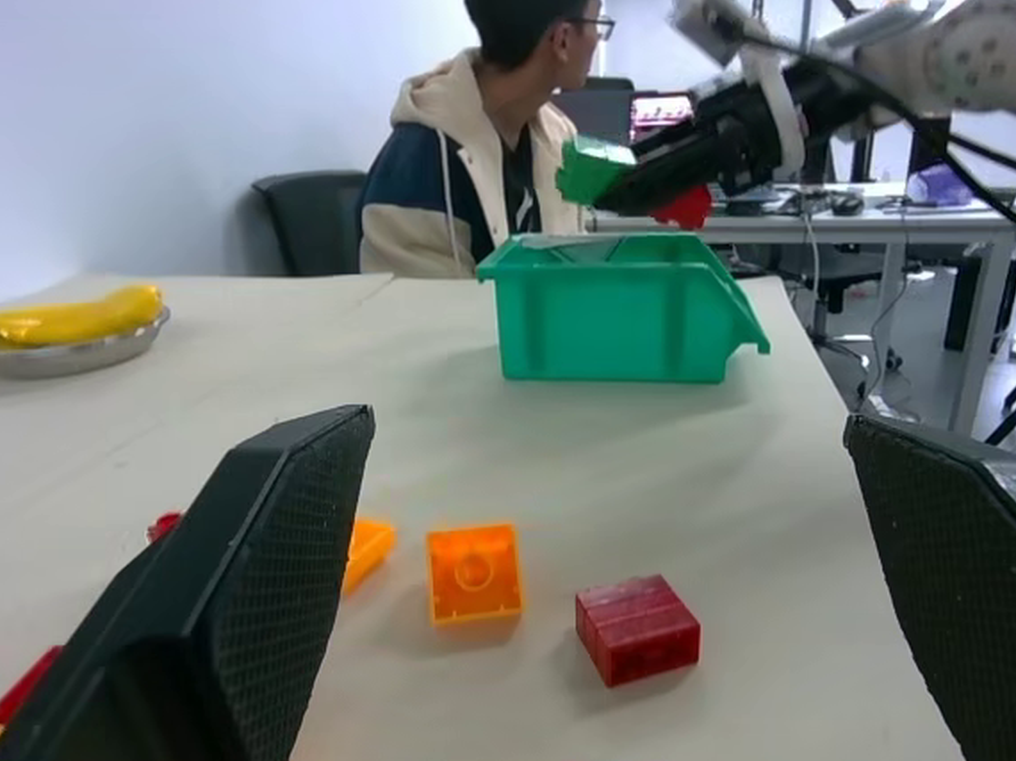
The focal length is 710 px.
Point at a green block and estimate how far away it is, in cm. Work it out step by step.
Position in the image: (594, 164)
Edge pixels: (586, 206), (603, 142)
Size in the image = sqrt((603 - 586)**2 + (206 - 142)**2) = 66 px
Actual size ~ 3.7 cm
Distance = focal length * actual size / size in the image = 710 * 3.7 / 66 = 39.8 cm
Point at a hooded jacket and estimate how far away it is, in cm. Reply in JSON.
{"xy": [451, 223], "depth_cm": 105.6}
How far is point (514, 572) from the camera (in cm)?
26.5
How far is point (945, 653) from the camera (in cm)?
7.6
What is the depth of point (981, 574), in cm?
7.0
